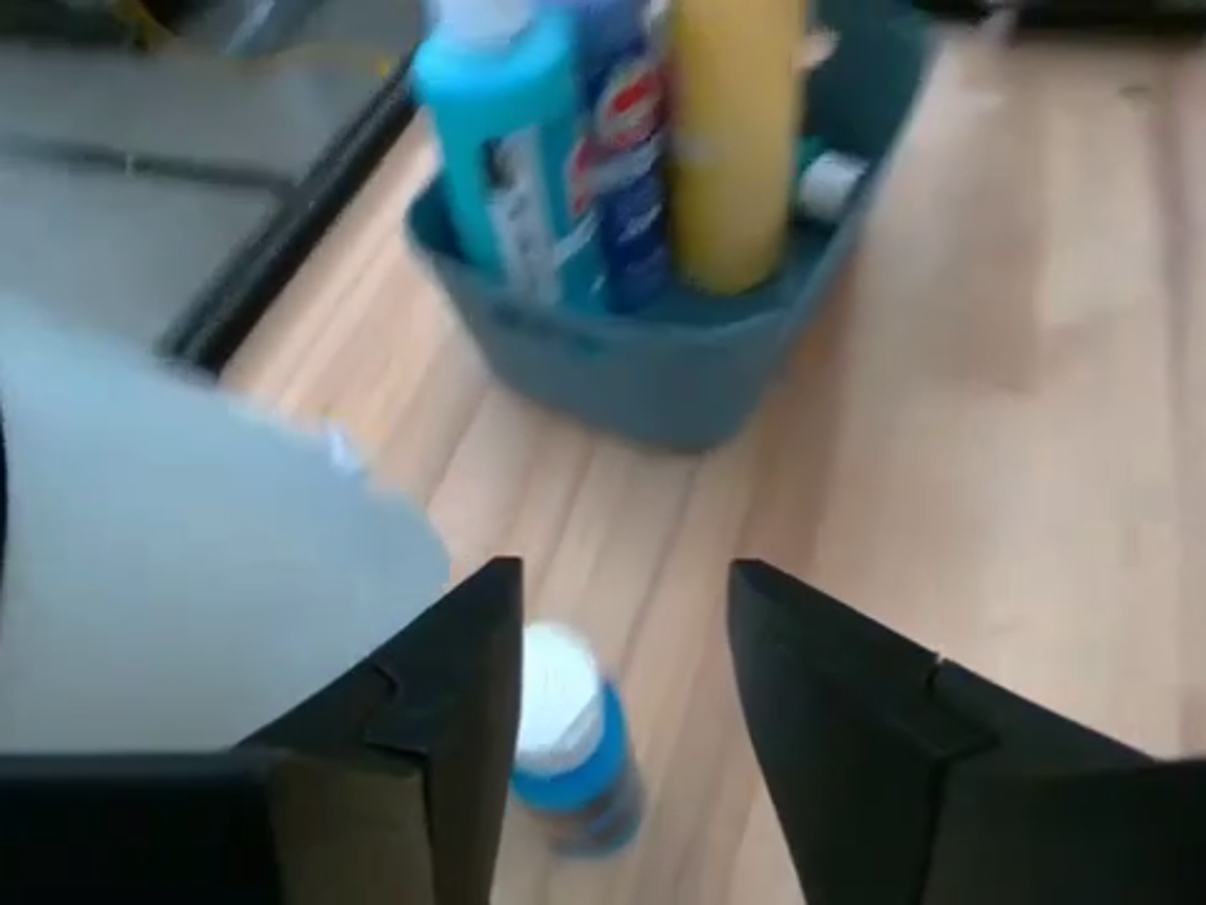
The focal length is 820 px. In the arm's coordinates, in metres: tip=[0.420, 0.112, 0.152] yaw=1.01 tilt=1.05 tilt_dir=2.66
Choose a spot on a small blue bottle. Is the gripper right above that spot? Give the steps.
Small blue bottle: at (576, 778)
Where the gripper would land: (674, 878)
Error right in the image ≈ -0.018 m
Error up in the image ≈ 0.005 m
Image right, in the arm's axes = (cos(yaw), sin(yaw)) = (cos(1.01), sin(1.01)) = (0.532, 0.847)
Image up, in the arm's axes = (-sin(yaw), cos(yaw)) = (-0.847, 0.532)
Move = error right · image right + error up · image up = -0.018 · (0.532, 0.847) + 0.005 · (-0.847, 0.532) = (-0.014, -0.013) m
Target = tip + move = (0.420, 0.112) + (-0.014, -0.013) = (0.406, 0.099) m
Distance to move = √((-0.014)² + (-0.013)²) = 0.019 m
Lined up (within 0.02 m)? 0.019 < 0.02, so yes
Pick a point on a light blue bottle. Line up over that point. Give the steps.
Light blue bottle: at (496, 61)
Where the gripper would land: (674, 878)
Error right in the image ≈ -0.029 m
Error up in the image ≈ 0.184 m
Image right, in the arm's axes = (cos(yaw), sin(yaw)) = (cos(1.01), sin(1.01)) = (0.532, 0.847)
Image up, in the arm's axes = (-sin(yaw), cos(yaw)) = (-0.847, 0.532)
Move = error right · image right + error up · image up = -0.029 · (0.532, 0.847) + 0.184 · (-0.847, 0.532) = (-0.171, 0.073) m
Target = tip + move = (0.420, 0.112) + (-0.171, 0.073) = (0.249, 0.185) m
Distance to move = √((-0.171)² + 0.073²) = 0.186 m
Lined up already (within 0.02 m)? 0.186 ≥ 0.02, so no
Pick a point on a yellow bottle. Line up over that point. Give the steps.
Yellow bottle: at (742, 66)
Where the gripper would land: (674, 878)
Error right in the image ≈ 0.048 m
Error up in the image ≈ 0.223 m
Image right, in the arm's axes = (cos(yaw), sin(yaw)) = (cos(1.01), sin(1.01)) = (0.532, 0.847)
Image up, in the arm's axes = (-sin(yaw), cos(yaw)) = (-0.847, 0.532)
Move = error right · image right + error up · image up = 0.048 · (0.532, 0.847) + 0.223 · (-0.847, 0.532) = (-0.163, 0.159) m
Target = tip + move = (0.420, 0.112) + (-0.163, 0.159) = (0.257, 0.271) m
Distance to move = √((-0.163)² + 0.159²) = 0.228 m
Lined up already (within 0.02 m)? 0.228 ≥ 0.02, so no
